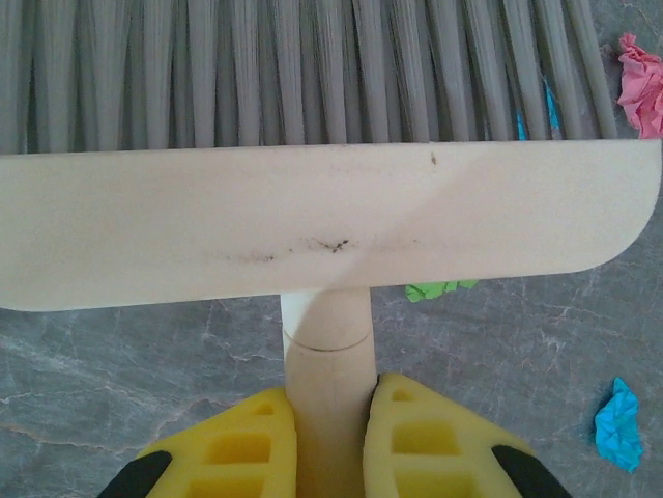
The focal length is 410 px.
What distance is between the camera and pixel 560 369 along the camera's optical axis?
361mm

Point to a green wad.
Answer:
[440, 289]

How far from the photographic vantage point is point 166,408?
0.250m

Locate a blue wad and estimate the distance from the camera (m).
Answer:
(618, 425), 0.385 m

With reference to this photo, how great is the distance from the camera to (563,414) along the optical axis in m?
0.371

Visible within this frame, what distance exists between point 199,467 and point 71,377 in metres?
0.210

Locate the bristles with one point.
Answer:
(311, 62)

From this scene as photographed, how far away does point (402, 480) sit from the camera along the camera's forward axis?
0.205 feet

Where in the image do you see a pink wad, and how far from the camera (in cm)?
(642,83), 31.5 cm

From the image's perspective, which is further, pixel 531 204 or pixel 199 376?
pixel 199 376

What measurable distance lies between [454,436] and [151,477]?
49 mm

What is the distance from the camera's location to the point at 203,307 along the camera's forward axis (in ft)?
0.813

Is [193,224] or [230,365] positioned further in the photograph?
[230,365]

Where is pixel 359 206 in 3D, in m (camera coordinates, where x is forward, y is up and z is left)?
(0.077, 0.008, -0.006)

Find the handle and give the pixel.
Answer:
(330,363)

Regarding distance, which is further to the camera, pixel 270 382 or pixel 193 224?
pixel 270 382

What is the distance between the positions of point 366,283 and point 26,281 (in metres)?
0.060

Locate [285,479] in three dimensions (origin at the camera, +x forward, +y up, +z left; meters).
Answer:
(0.062, -0.035, 0.006)

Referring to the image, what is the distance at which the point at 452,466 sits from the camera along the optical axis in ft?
0.204

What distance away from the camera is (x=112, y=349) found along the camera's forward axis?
0.234 metres

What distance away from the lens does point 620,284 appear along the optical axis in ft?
1.215

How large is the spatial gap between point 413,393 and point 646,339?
434 mm
